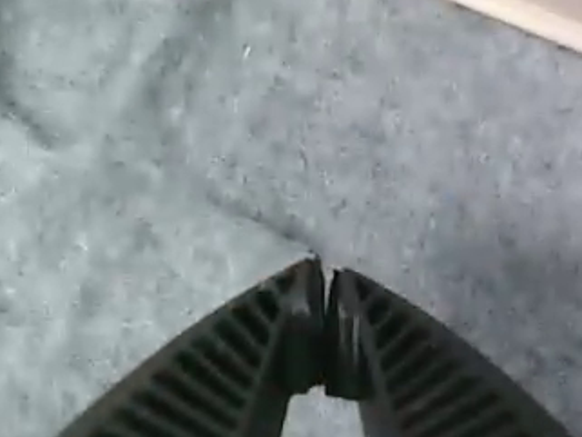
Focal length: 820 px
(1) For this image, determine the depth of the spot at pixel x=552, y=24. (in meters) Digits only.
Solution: 0.179
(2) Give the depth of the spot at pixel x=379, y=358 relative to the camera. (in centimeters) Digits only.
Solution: 10.9
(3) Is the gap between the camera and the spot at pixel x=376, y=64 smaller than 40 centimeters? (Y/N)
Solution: Y
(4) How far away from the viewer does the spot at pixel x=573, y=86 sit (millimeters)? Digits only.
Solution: 184
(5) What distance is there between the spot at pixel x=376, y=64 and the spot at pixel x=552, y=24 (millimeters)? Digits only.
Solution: 41
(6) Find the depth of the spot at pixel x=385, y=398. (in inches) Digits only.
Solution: 4.0
